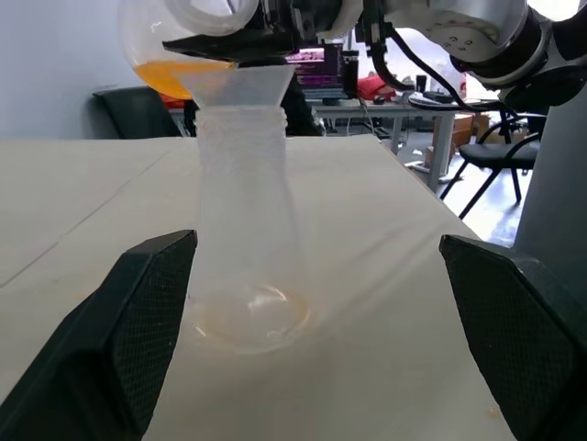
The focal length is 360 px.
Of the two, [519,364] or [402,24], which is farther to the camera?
[402,24]

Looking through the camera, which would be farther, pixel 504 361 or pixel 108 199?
pixel 108 199

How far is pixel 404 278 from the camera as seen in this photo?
0.282 m

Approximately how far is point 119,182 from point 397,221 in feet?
1.260

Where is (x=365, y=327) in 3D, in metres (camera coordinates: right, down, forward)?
(0.047, 0.067, 0.229)

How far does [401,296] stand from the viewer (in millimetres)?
260

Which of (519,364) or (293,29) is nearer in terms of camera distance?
(519,364)

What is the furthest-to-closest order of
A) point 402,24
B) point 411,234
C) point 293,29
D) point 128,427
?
point 411,234 → point 402,24 → point 293,29 → point 128,427

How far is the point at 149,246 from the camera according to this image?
0.265 ft

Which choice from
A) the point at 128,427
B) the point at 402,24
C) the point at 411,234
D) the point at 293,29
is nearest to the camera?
the point at 128,427

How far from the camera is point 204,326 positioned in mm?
225

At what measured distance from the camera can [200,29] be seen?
17.5 centimetres

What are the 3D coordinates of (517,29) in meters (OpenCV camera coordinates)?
(0.165, -0.140, 0.258)

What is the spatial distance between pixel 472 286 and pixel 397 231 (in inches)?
11.18

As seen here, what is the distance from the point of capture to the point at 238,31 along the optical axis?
179 millimetres

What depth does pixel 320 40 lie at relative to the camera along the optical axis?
0.199 metres

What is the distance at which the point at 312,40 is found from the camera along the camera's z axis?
193mm

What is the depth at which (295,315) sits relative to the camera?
23.8 centimetres

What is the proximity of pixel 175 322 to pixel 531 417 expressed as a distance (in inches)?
2.90

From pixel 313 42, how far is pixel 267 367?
0.586 feet

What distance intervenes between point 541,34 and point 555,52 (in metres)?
0.024

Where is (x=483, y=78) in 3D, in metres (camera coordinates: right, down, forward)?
(0.163, -0.122, 0.301)

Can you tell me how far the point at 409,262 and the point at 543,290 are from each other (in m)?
0.247
